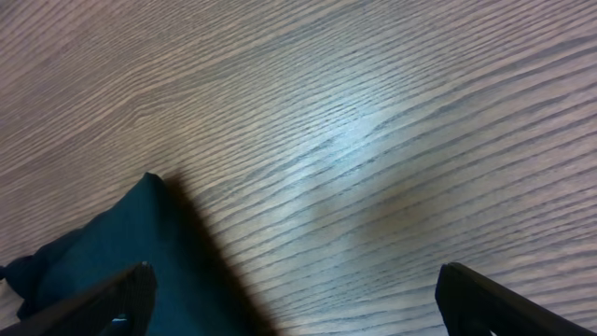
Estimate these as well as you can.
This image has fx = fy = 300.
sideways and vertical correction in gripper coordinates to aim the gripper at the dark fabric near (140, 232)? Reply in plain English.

To line the gripper up with the dark fabric near (140, 232) in its own frame, it should move 11.4 cm left and 6.4 cm down.

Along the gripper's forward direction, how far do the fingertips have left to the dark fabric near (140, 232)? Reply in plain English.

In the gripper's forward direction, the gap from the tips to the dark fabric near (140, 232) measures 10.7 cm.

